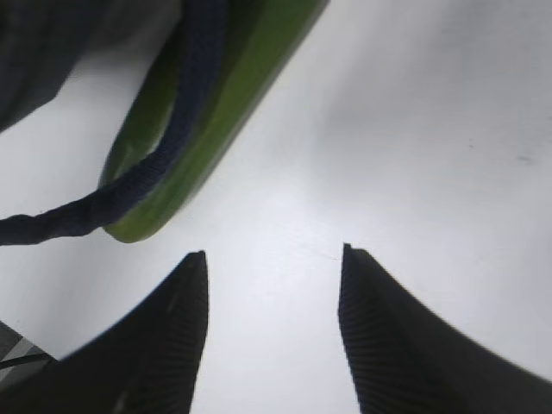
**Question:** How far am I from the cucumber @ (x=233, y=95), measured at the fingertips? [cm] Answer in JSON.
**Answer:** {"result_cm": 8.9}

